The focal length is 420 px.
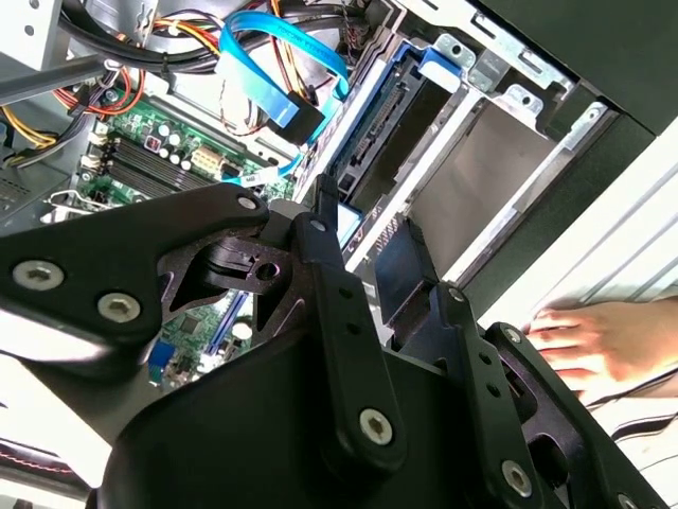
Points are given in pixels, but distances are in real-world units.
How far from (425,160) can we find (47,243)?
15.1cm

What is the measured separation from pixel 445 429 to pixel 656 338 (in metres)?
0.42

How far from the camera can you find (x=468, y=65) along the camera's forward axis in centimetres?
16.1

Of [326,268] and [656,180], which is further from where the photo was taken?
[656,180]

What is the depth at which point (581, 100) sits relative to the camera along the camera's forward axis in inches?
6.22

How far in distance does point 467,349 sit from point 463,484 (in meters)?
0.03

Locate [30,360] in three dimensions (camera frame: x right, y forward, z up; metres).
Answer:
(-0.046, 0.061, -0.016)

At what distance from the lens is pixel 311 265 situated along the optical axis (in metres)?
0.10

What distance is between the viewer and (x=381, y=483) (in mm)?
62

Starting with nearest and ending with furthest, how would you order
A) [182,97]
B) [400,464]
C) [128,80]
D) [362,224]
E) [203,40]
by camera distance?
1. [400,464]
2. [362,224]
3. [203,40]
4. [128,80]
5. [182,97]

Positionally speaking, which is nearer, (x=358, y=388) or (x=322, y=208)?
(x=358, y=388)

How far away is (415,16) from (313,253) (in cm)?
12.3

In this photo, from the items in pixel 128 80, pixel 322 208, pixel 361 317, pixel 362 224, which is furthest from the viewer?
pixel 128 80

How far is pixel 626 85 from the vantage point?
151mm

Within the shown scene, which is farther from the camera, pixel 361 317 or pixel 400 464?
pixel 361 317

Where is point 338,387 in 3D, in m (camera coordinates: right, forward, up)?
(0.000, 0.068, -0.022)

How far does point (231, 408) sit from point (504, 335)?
0.09 m

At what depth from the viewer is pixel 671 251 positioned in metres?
0.38

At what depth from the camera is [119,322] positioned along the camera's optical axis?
0.06m

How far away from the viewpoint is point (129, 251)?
7.6 cm

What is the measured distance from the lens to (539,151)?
0.19 metres

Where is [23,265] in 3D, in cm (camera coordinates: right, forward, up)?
(-4.8, 6.4, -0.2)

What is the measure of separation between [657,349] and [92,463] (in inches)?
18.48
